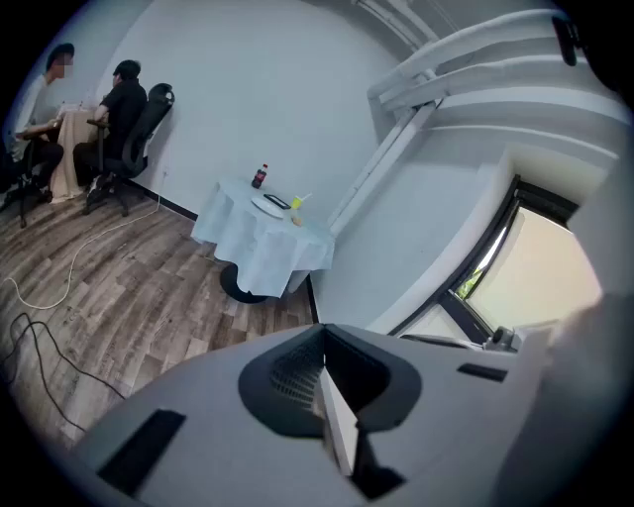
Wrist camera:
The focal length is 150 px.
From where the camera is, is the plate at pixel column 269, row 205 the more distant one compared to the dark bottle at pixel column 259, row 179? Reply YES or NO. NO
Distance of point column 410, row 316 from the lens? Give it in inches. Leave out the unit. 31.3
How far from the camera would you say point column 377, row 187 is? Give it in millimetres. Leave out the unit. 1235
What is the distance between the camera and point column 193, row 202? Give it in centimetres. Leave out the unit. 118.7
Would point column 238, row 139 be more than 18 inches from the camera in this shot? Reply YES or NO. YES
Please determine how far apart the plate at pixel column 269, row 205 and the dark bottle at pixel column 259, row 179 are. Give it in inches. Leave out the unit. 11.6
